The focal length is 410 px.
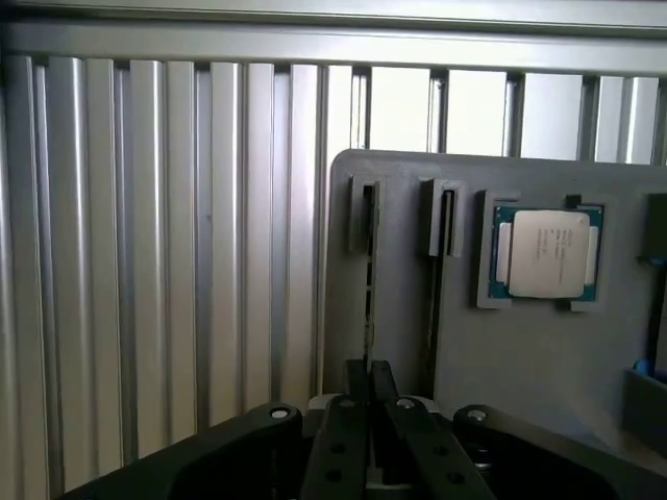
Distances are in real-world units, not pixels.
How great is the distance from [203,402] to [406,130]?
17.9 centimetres

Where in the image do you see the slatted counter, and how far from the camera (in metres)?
(155,259), 0.212 metres

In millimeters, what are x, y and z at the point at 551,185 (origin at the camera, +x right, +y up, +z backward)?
(110, 35, -205)

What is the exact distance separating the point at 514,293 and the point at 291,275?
4.34 inches

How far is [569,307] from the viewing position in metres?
0.20

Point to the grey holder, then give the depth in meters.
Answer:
(521,359), 0.212 meters

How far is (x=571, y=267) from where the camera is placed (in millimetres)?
195

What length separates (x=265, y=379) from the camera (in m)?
0.22

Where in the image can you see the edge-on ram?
(369, 281)

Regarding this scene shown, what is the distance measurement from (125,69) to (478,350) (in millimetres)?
231

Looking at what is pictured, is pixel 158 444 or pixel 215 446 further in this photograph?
pixel 158 444

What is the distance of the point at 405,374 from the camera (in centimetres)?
21.0

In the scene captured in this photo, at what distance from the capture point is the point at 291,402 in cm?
21.8

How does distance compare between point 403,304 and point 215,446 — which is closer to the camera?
point 215,446

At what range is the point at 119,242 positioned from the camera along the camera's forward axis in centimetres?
21.2

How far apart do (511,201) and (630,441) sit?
0.480 ft

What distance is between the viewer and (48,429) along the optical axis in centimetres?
21.7

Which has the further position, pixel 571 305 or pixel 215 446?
pixel 571 305

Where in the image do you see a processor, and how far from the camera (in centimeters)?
[546,253], 19.3 centimeters

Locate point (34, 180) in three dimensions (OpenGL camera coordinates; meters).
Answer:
(-0.152, 0.038, -0.207)

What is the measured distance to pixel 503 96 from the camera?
210 mm
